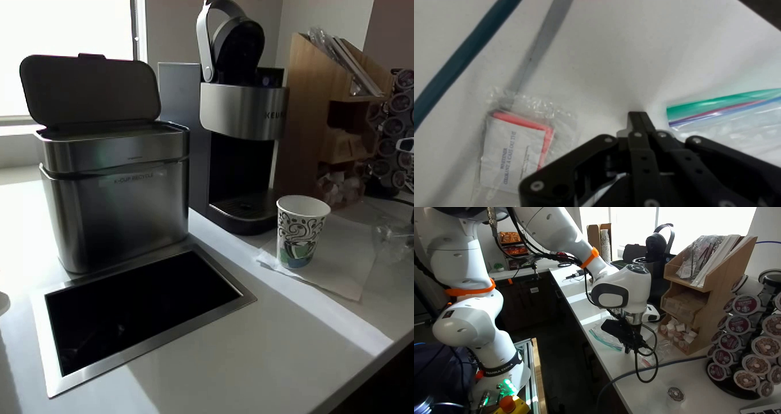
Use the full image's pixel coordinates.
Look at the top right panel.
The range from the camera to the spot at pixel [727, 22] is 149 mm.
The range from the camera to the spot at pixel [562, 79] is 152 mm.
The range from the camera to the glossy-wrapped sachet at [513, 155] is 160 mm.
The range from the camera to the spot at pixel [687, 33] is 149 mm.
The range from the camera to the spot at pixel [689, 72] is 160 mm.
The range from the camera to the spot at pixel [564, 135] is 166 mm.
